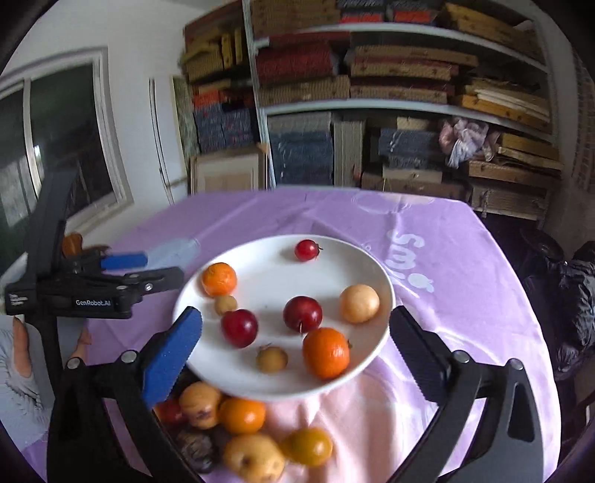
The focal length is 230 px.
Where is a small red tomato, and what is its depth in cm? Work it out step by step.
Location: (307, 250)
Edge pixels: (294, 254), (318, 245)
Size in the image = sqrt((318 - 294)**2 + (254 - 245)**2) = 26 px
True size ~ 3.8 cm
Distance from the camera = focal length * true size / size in the image = 230 * 3.8 / 26 = 33.6 cm
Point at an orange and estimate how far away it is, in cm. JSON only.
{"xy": [326, 352], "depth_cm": 16.6}
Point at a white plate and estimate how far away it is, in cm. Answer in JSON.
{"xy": [370, 354], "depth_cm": 17.0}
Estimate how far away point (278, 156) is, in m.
1.367
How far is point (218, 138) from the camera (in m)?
1.484
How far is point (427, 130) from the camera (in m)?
1.004
